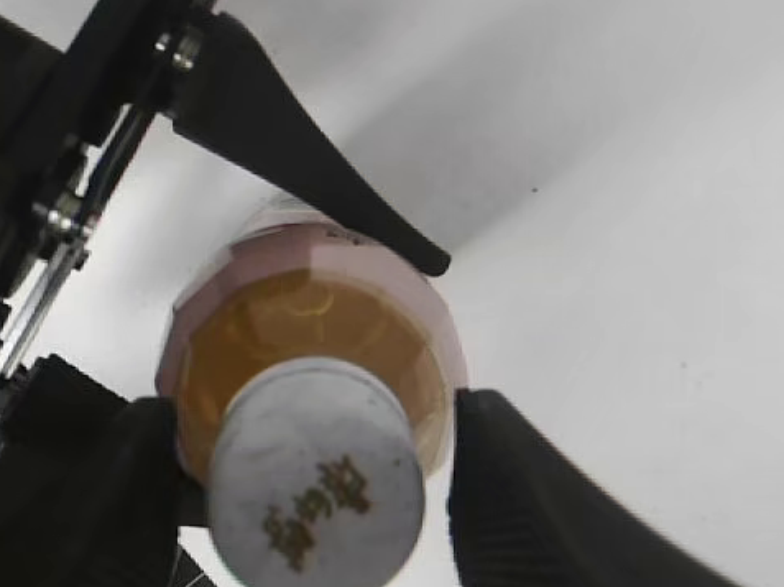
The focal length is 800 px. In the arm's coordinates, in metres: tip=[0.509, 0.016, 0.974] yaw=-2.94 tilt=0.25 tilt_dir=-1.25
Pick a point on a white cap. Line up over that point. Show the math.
White cap: at (316, 489)
Going straight down, the gripper lands at: (316, 455)
Gap right in the picture ~ 0.000 m
Gap up in the picture ~ 0.005 m (measured in the arm's xy plane; from this camera angle, the point appears below the landing spot)
Picture right, in the arm's axes = (cos(yaw), sin(yaw)) = (cos(-2.94), sin(-2.94)) = (-0.980, -0.200)
Picture up, in the arm's axes = (-sin(yaw), cos(yaw)) = (0.200, -0.980)
Move = gap right * picture right + gap up * picture up = 0.000 * (-0.980, -0.200) + 0.005 * (0.200, -0.980) = (0.001, -0.005) m
Goal = tip + move = (0.509, 0.016) + (0.001, -0.005) = (0.510, 0.011) m
Length of the move = sqrt(0.001**2 + (-0.005)**2) = 0.005 m
Lined up already (within 0.02 m)? 0.005 < 0.02, so yes
